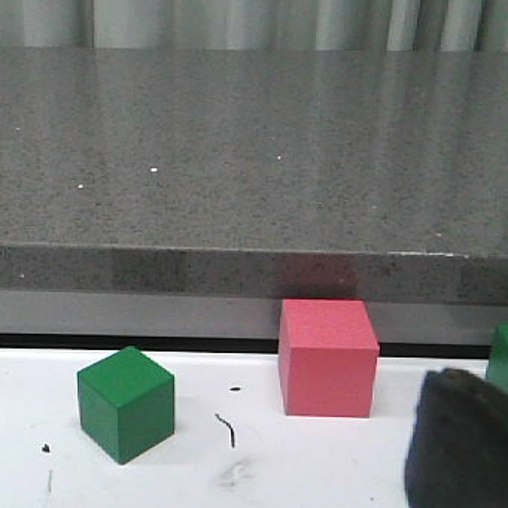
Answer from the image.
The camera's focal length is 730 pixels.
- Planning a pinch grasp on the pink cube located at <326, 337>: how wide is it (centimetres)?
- around 6.7 centimetres
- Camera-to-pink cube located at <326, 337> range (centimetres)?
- around 50.1 centimetres
